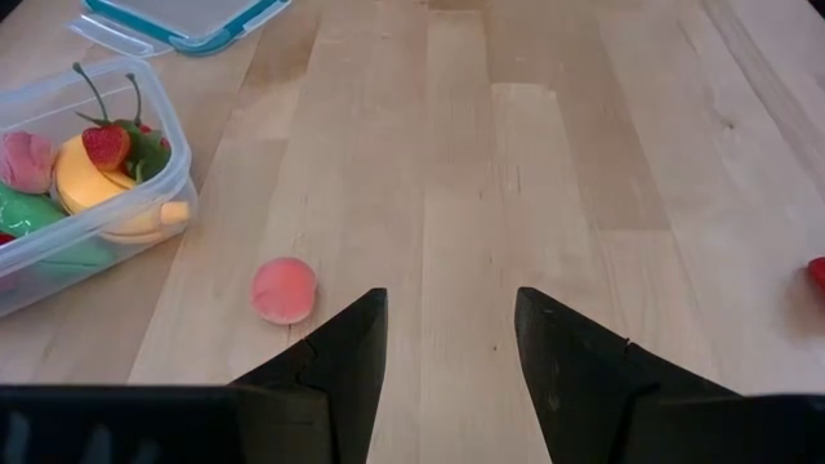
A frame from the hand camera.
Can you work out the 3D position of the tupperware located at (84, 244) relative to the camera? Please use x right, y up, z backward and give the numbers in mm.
(-165, -4, -205)
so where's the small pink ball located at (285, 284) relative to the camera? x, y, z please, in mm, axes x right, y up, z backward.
(-63, -23, -200)
